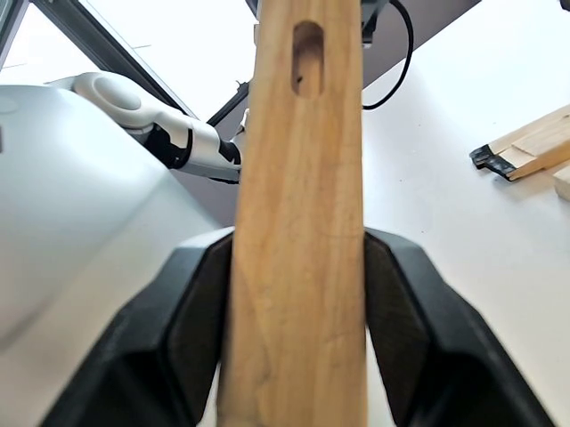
**Looking at this photo, what's the depth of the point at (x=237, y=346)? Use a full sentence.**
The point at (x=237, y=346) sits 7.4 cm from the camera.

**What's the depth to the point at (x=328, y=137)? Use a full sentence.**
The scene depth at the point at (x=328, y=137) is 9.0 cm.

**The point at (x=345, y=102) closer than the point at (x=11, y=234)? True or false?**
True

**What's the as-the-crow-flies distance from the point at (x=537, y=246) to the point at (x=237, y=346)? Use a full sentence.**
In the real scene, the point at (x=537, y=246) and the point at (x=237, y=346) are separated by 24.5 cm, point to point.

**Camera distance of the point at (x=350, y=408)? Use a full sentence.**
The distance between the lens and the point at (x=350, y=408) is 7.2 cm.

**If I'm looking through this camera, how far away is the point at (x=537, y=246)? Use a full sentence.**
The image puts the point at (x=537, y=246) at a depth of 20.6 cm.

